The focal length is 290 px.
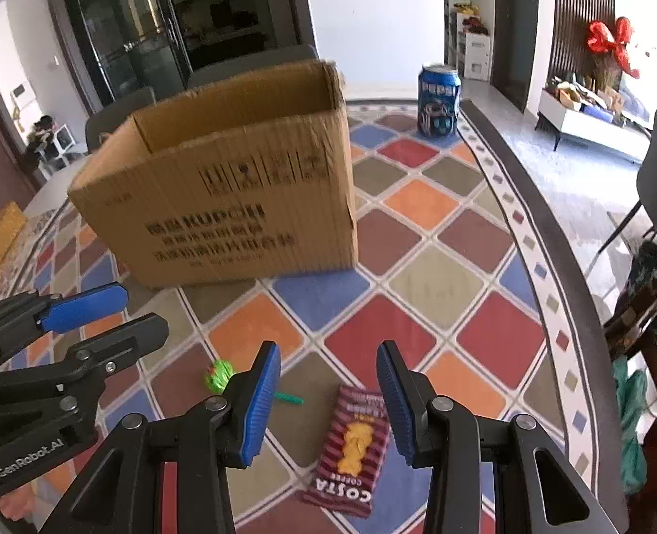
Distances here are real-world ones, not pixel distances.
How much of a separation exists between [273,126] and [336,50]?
130.3 cm

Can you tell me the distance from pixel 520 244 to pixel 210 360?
0.320 m

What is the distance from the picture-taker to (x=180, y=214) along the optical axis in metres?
0.194

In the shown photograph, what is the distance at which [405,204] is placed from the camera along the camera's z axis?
309 mm

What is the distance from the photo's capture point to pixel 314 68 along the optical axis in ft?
0.770

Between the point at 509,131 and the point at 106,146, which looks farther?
the point at 509,131

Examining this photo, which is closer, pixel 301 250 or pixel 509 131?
pixel 301 250

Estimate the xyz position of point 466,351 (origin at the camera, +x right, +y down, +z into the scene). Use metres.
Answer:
(0.108, 0.066, 0.204)

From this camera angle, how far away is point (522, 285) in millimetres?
228

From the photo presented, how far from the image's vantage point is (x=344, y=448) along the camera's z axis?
0.548 feet

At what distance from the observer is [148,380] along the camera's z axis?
0.714 feet

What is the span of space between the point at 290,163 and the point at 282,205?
0.118ft

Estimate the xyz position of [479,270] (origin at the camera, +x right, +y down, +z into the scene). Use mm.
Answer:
(141, 3, 246)

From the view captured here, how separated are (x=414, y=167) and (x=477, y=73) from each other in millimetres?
3446

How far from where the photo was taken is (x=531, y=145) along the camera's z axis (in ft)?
5.429

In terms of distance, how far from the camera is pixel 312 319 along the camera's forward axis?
24.0 cm

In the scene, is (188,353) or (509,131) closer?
(188,353)
